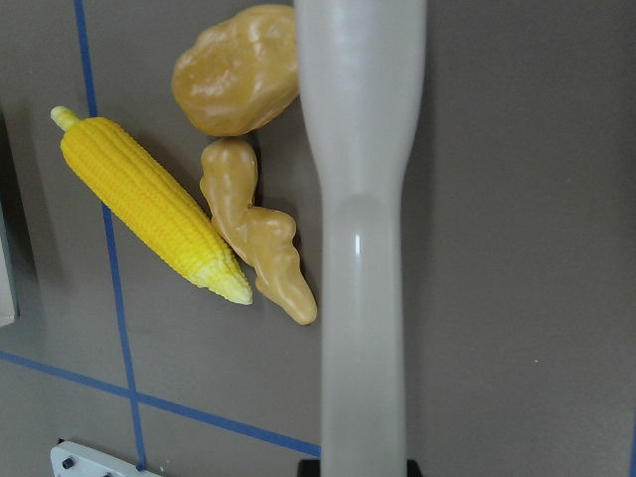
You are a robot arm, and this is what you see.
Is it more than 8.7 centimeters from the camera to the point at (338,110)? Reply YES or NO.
YES
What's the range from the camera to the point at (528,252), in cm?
24.9
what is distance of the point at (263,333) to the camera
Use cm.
34.5
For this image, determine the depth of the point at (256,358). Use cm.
35.4
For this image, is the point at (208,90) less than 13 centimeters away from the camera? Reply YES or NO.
NO
